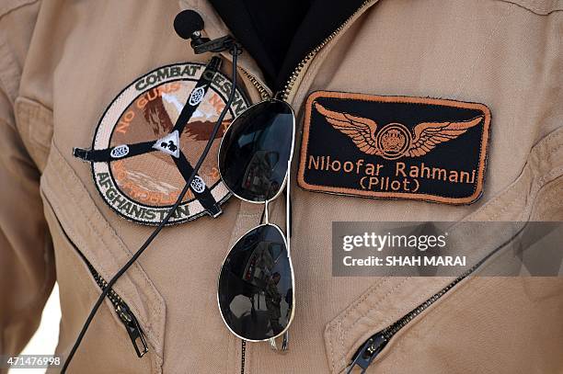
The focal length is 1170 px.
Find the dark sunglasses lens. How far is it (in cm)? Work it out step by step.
Location: (257, 285)
Edges: (253, 339), (261, 226)
Span in the image = sqrt((261 - 253)^2 + (339 - 226)^2) = 113 px
Real span: about 6.1 cm
Distance = focal length * real span / span in the image = 1170 * 6.1 / 113 = 63.2 cm
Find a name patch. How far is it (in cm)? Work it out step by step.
Location: (395, 148)
Edges: (303, 141), (485, 153)
Span in the image = sqrt((485 - 303)^2 + (153 - 141)^2) = 182 px
Real span: about 10.1 cm
Distance = focal length * real span / span in the image = 1170 * 10.1 / 182 = 64.9 cm
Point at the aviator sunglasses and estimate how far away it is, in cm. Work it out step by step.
Location: (265, 242)
Edges: (258, 341), (261, 102)
Span in the image = sqrt((261 - 258)^2 + (341 - 102)^2) = 239 px
Real span: about 13.0 cm
Distance = focal length * real span / span in the image = 1170 * 13.0 / 239 = 63.6 cm
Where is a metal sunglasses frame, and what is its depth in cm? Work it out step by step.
Location: (267, 223)
Edges: (267, 100), (272, 348)
Span in the image = sqrt((272 - 267)^2 + (348 - 100)^2) = 248 px
Real span: about 13.4 cm
Distance = focal length * real span / span in the image = 1170 * 13.4 / 248 = 63.2 cm
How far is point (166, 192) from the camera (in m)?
0.678
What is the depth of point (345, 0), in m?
0.652
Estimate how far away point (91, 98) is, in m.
0.715
